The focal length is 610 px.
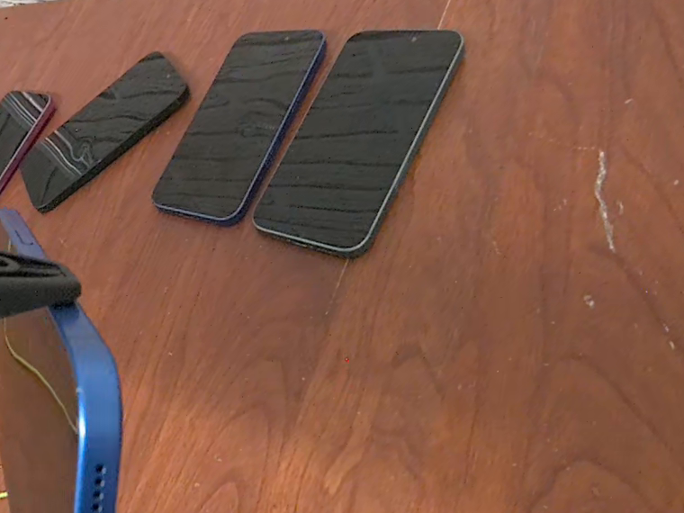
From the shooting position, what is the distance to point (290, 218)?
357mm

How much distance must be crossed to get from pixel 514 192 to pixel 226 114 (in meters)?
0.180

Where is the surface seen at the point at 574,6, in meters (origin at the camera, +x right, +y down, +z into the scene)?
(0.115, -0.126, 0.399)

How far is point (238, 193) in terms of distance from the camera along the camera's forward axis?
374 millimetres

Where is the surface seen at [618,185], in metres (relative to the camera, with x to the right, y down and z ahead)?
(0.113, -0.029, 0.334)

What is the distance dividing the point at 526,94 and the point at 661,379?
15.2cm

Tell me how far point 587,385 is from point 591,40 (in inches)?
7.12

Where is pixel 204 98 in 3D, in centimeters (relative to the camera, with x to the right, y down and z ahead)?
(-9.9, -10.8, 44.0)

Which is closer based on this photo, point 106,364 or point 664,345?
point 106,364

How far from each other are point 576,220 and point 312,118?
0.488 feet

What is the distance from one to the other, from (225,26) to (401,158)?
8.01 inches

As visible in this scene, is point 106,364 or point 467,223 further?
point 467,223

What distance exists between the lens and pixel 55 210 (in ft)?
1.365

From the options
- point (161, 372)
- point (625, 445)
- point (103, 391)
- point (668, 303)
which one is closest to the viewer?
point (103, 391)

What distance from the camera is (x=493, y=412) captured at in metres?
0.289

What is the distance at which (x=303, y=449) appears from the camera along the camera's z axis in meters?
0.292

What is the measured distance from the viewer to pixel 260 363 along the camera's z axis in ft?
1.046

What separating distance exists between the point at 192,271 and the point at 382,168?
0.389ft

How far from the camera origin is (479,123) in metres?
0.371

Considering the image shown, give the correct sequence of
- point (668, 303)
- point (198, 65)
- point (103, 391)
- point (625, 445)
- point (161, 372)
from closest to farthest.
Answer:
point (103, 391) < point (625, 445) < point (668, 303) < point (161, 372) < point (198, 65)

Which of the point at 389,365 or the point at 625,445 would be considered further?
the point at 389,365

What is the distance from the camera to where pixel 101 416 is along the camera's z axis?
102 mm

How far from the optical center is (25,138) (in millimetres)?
455
